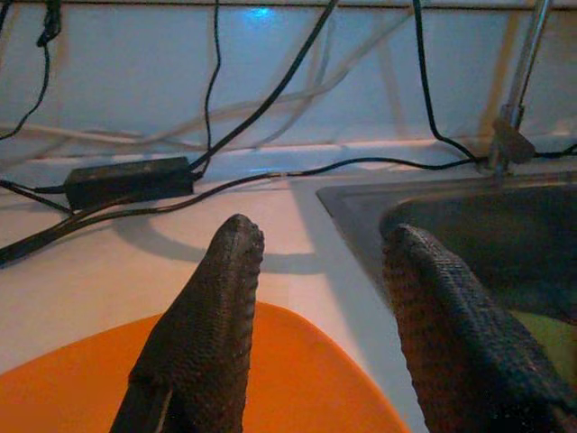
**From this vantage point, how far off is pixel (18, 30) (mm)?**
360 mm.

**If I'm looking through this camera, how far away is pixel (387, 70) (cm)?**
45.1 cm.

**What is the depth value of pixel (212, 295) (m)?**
0.069 m.

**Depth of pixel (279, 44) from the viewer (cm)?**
40.9 cm.

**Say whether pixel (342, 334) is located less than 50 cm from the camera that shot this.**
Yes.

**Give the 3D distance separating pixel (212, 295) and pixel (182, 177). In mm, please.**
368 mm.

